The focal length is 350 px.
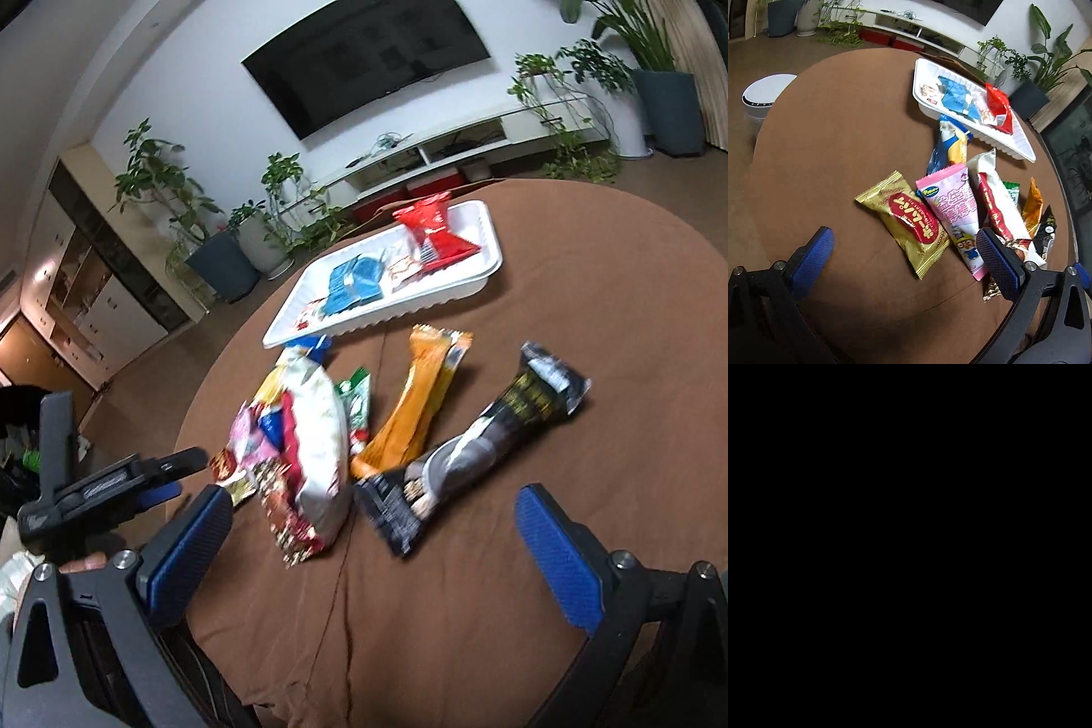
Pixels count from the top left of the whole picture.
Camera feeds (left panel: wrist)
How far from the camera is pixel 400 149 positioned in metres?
1.779

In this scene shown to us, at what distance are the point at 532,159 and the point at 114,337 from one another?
177.75 inches

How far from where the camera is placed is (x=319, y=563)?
0.644 ft

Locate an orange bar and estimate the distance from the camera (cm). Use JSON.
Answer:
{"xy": [417, 404], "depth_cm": 21.5}

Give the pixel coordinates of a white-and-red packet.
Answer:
(317, 443)

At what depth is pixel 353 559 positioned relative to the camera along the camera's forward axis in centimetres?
18.7

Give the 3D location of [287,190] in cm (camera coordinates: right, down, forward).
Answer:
(-53.6, -121.7, 214.4)

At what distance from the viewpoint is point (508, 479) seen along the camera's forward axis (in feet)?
0.577

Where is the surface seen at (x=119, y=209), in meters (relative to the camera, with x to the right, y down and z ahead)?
(-2.207, -1.439, 2.275)

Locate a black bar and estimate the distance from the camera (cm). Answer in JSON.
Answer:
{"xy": [484, 443], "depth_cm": 16.9}

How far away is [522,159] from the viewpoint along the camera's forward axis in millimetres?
1738

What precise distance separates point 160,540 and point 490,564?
0.153 meters

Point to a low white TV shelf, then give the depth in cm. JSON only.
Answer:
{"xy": [457, 146], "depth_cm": 180.4}

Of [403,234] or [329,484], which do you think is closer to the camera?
[329,484]

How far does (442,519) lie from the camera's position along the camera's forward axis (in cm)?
17.9

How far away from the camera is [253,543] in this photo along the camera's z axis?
0.771 ft

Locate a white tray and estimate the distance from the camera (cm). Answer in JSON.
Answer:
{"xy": [475, 285], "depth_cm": 30.0}

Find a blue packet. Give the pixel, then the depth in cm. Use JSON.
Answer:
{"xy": [353, 280], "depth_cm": 41.2}

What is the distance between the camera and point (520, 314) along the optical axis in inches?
10.33

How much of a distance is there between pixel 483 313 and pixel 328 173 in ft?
7.588

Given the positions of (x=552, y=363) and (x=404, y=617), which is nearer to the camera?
(x=404, y=617)

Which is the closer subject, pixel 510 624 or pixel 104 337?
pixel 510 624

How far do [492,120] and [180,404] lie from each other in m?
2.599
